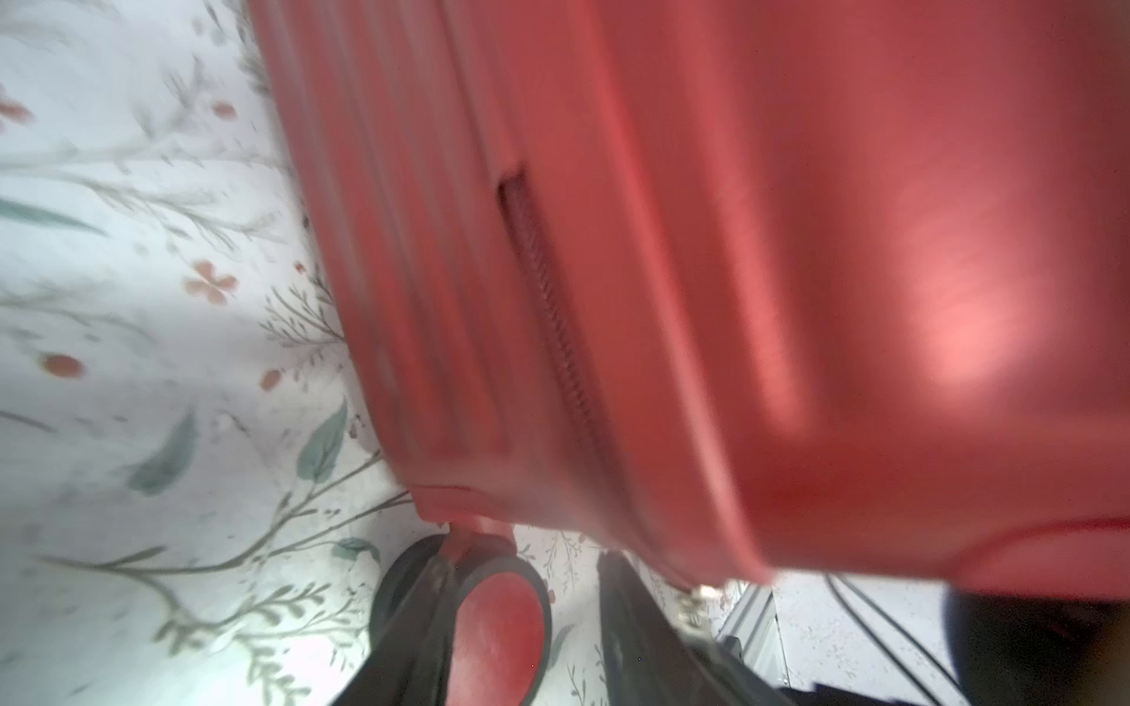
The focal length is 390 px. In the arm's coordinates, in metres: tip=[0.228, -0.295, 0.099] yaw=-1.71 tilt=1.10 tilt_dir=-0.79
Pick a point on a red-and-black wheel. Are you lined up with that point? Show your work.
Red-and-black wheel: at (500, 635)
Spot straight below the gripper: (358, 544)
Gap right in the image ~ 0.033 m
Gap up in the image ~ -0.028 m
Image right, in the arm's axes = (cos(yaw), sin(yaw)) = (cos(-1.71), sin(-1.71)) = (-0.139, -0.990)
Image up, in the arm's axes = (-sin(yaw), cos(yaw)) = (0.990, -0.139)
Move = gap right * image right + gap up * image up = 0.033 * (-0.139, -0.990) + (-0.028) * (0.990, -0.139) = (-0.032, -0.029) m
Target = tip + move = (0.228, -0.295) + (-0.032, -0.029) = (0.196, -0.324) m
Distance to move = sqrt((-0.032)**2 + (-0.029)**2) = 0.043 m
Lined up (within 0.02 m)? 0.043 >= 0.02, so no
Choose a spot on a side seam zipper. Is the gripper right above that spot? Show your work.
Side seam zipper: at (550, 305)
Spot straight below the gripper: (358, 544)
Gap right in the image ~ -0.021 m (as if seen from straight overhead; perspective puts the point's pixel right of the landing spot)
Gap up in the image ~ 0.053 m
Image right, in the arm's axes = (cos(yaw), sin(yaw)) = (cos(-1.71), sin(-1.71)) = (-0.139, -0.990)
Image up, in the arm's axes = (-sin(yaw), cos(yaw)) = (0.990, -0.139)
Move = gap right * image right + gap up * image up = -0.021 * (-0.139, -0.990) + 0.053 * (0.990, -0.139) = (0.055, 0.013) m
Target = tip + move = (0.228, -0.295) + (0.055, 0.013) = (0.283, -0.282) m
Distance to move = sqrt(0.055**2 + 0.013**2) = 0.057 m
Lined up (within 0.02 m)? 0.057 >= 0.02, so no
